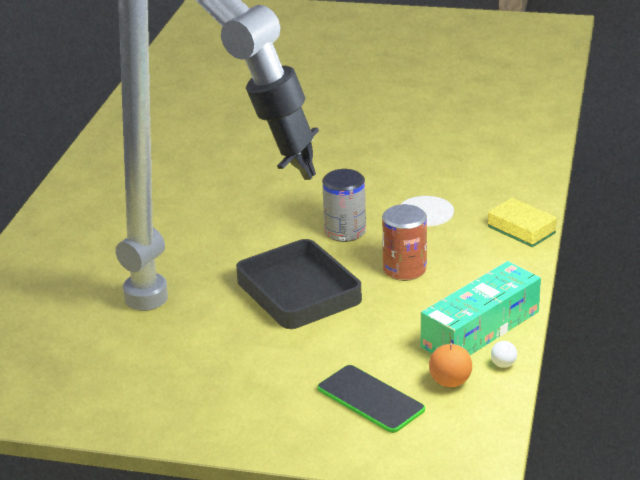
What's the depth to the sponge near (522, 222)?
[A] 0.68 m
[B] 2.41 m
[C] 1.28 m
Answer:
[B] 2.41 m
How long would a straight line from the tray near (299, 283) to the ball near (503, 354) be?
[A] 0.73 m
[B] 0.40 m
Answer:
[B] 0.40 m
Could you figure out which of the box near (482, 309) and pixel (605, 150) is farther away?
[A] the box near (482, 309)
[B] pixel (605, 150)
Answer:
[B] pixel (605, 150)
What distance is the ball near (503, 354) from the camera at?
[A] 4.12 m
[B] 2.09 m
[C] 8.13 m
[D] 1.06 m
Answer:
[B] 2.09 m
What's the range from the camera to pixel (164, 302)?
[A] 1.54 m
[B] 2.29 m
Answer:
[B] 2.29 m
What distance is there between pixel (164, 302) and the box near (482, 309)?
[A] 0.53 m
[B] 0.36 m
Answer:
[A] 0.53 m
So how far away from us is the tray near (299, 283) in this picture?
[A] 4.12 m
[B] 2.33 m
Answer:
[B] 2.33 m
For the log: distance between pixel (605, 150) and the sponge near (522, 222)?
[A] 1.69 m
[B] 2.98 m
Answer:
[A] 1.69 m
